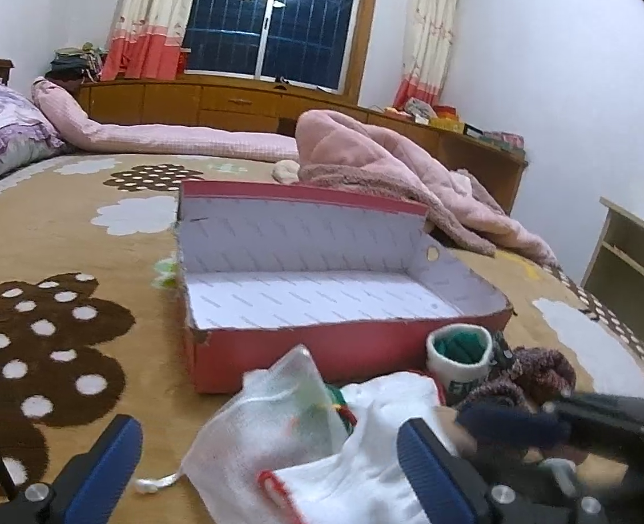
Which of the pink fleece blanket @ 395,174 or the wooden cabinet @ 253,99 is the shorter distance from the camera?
the pink fleece blanket
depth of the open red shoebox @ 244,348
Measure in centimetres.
17.9 centimetres
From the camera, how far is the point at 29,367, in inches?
6.4 inches
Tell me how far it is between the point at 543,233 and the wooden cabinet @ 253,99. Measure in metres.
1.944 metres
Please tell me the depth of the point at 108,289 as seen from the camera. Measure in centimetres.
27.0 centimetres
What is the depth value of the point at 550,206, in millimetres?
1689 millimetres
